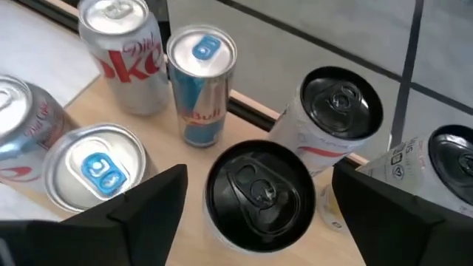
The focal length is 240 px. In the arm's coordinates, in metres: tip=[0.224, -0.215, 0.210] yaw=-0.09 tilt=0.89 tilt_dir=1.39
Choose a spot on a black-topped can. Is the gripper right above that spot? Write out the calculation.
Black-topped can: at (259, 188)
Where the gripper would land: (257, 184)
Error right in the image: about 0.001 m
Error up in the image: about -0.002 m
Image right, in the arm's axes = (cos(yaw), sin(yaw)) = (cos(-0.09), sin(-0.09)) = (0.996, -0.090)
Image up, in the arm's axes = (-sin(yaw), cos(yaw)) = (0.090, 0.996)
Move = error right * image right + error up * image up = 0.001 * (0.996, -0.090) + (-0.002) * (0.090, 0.996) = (0.001, -0.002) m
Target = tip + move = (0.224, -0.215) + (0.001, -0.002) = (0.225, -0.217) m
Length of the move = sqrt(0.001^2 + (-0.002)^2) = 0.002 m
Lined up (within 0.02 m)? 0.002 < 0.02, so yes
